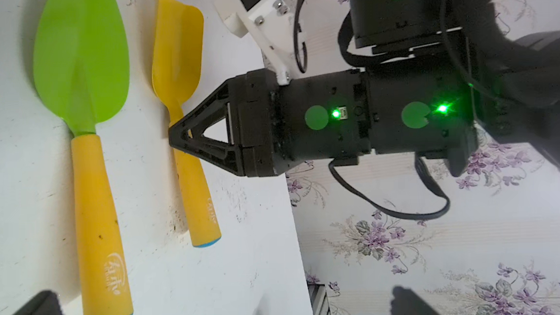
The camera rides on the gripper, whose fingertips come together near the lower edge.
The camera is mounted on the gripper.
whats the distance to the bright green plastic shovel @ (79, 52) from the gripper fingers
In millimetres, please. 180 mm.
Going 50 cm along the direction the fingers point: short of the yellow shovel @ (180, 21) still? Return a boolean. False
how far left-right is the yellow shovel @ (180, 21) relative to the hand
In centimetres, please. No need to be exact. 5 cm to the left.
